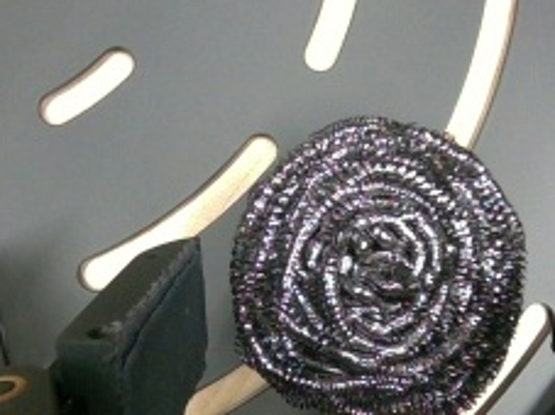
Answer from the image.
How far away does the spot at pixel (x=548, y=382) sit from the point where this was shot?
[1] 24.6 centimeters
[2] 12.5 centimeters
[2]

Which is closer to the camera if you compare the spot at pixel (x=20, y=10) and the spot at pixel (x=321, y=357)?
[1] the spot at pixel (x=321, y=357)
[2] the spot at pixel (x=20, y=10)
[1]

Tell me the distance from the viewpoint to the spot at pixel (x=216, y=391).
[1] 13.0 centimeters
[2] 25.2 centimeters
[1]

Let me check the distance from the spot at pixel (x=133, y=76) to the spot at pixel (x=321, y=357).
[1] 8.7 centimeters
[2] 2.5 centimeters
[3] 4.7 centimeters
[1]

